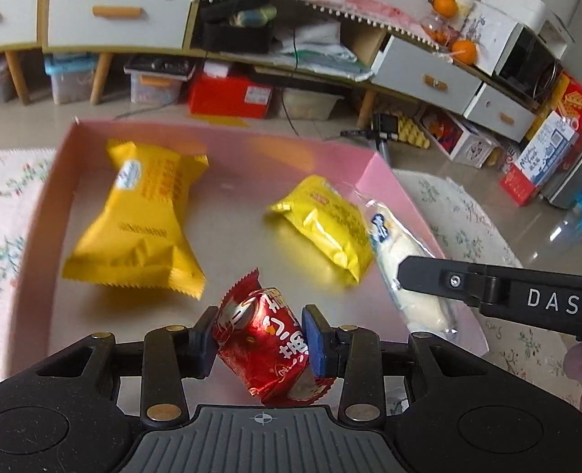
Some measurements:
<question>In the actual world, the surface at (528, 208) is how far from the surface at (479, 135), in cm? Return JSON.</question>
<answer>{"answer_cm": 52}</answer>
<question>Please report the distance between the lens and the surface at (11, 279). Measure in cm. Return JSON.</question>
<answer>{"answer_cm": 15}</answer>
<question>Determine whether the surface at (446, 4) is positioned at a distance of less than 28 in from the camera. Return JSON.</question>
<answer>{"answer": false}</answer>
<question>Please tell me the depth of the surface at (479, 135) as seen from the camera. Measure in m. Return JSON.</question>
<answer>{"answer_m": 1.23}</answer>
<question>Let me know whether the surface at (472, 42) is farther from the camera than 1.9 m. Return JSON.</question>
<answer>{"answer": false}</answer>
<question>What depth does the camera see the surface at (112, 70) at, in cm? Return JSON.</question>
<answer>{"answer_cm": 79}</answer>
